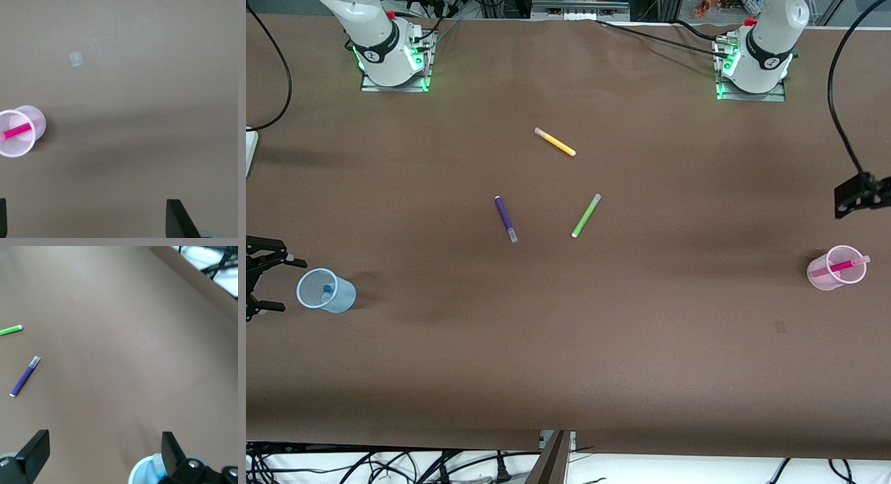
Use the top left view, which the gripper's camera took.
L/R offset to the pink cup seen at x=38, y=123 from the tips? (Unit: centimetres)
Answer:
12.5 centimetres to the left
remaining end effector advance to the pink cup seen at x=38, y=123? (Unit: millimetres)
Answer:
381 millimetres
